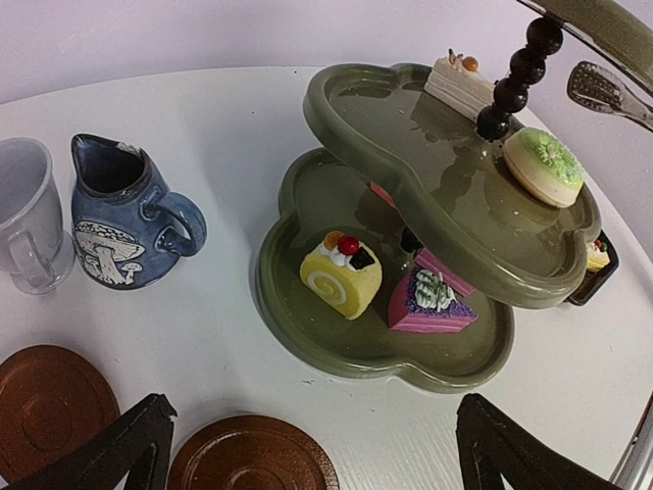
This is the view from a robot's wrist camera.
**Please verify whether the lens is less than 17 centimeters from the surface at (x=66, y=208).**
no

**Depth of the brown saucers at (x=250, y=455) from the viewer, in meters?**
Looks like 0.190 meters.

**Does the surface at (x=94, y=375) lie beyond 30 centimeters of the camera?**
no

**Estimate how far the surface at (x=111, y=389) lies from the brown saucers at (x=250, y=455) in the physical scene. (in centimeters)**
Estimated: 10.4 centimeters.

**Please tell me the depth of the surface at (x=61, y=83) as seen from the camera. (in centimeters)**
About 36.1 centimeters from the camera.

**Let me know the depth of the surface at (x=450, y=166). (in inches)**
The depth is 8.0 inches.

